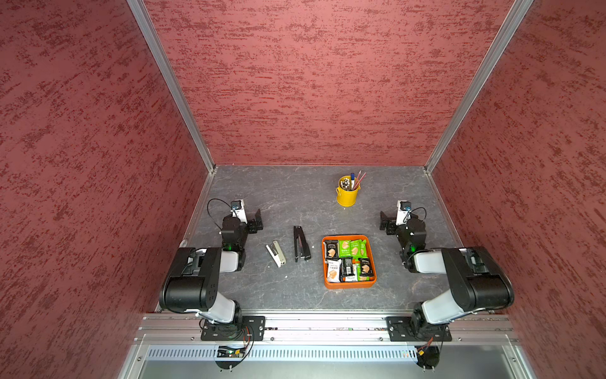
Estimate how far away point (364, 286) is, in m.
0.841
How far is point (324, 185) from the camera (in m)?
1.158
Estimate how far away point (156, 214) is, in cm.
83.0
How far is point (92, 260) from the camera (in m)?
0.586
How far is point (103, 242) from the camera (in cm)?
61.8
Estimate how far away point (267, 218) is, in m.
1.032
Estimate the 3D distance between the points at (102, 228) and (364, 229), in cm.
88.7
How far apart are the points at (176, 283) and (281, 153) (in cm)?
85.1
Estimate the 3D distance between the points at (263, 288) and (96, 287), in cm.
47.1
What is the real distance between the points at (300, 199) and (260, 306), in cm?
48.4
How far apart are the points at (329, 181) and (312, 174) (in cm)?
9.5
